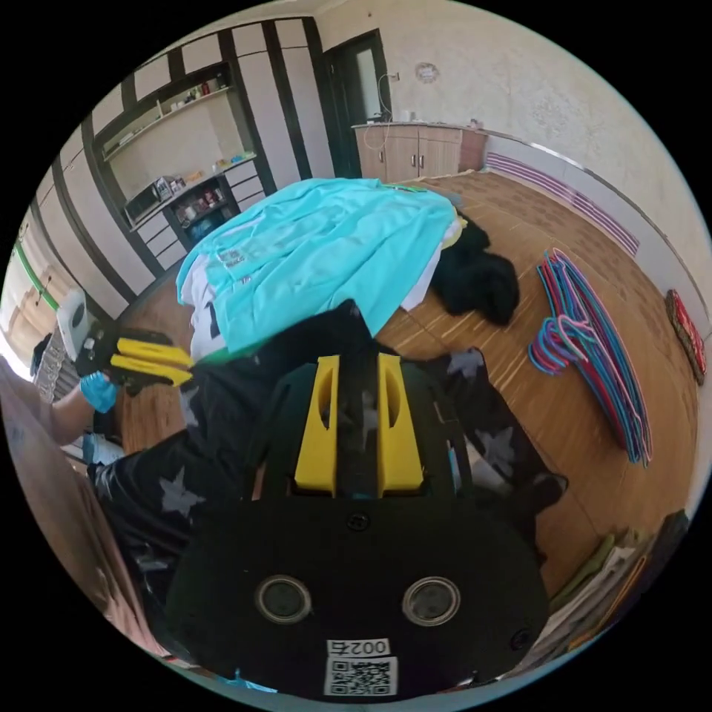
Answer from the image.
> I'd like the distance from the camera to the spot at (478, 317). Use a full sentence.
Measured from the camera, the spot at (478, 317) is 33.6 cm away.
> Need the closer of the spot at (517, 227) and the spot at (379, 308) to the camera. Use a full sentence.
Of the spot at (517, 227) and the spot at (379, 308), the lower depth value goes to the spot at (379, 308).
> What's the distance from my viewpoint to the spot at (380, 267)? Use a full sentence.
The spot at (380, 267) appears at a camera distance of 30.2 cm.
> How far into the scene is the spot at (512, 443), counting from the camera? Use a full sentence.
From where the picture was taken, the spot at (512, 443) is about 21.9 cm away.
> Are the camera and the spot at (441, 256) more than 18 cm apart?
Yes
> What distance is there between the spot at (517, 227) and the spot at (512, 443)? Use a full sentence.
The spot at (517, 227) and the spot at (512, 443) sit about 77.0 cm from each other.
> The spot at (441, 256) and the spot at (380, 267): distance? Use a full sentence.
A straight line from the spot at (441, 256) to the spot at (380, 267) would be 14.8 cm long.
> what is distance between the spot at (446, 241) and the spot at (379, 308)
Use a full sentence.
Going straight from the spot at (446, 241) to the spot at (379, 308) covers 21.4 cm.
